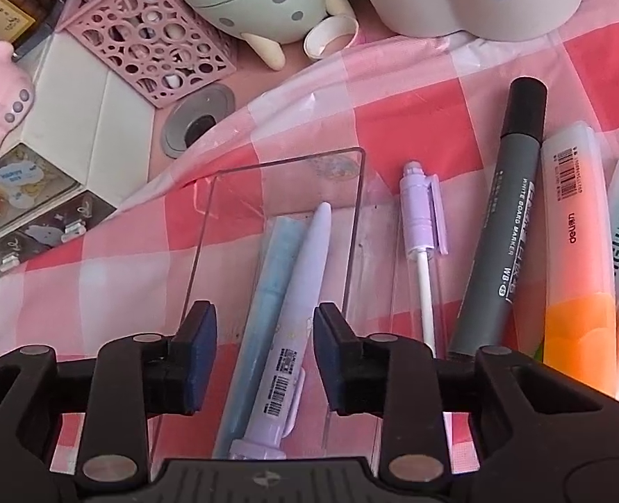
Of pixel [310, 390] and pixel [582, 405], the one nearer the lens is pixel [582, 405].
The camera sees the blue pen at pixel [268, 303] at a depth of 8.5 in.
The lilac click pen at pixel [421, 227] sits 8.0 in from the camera.
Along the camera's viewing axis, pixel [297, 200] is 9.6 in out.
